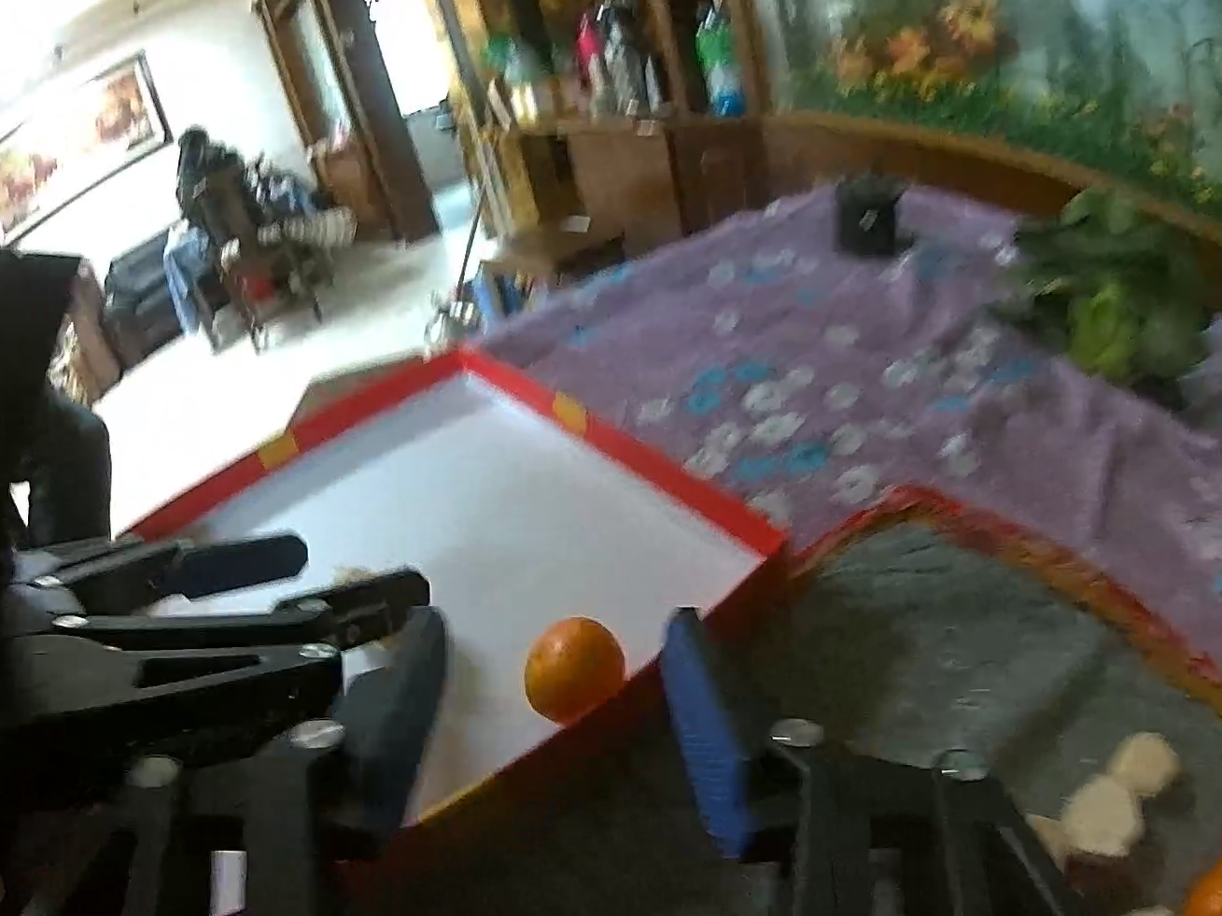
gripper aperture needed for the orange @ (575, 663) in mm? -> 32
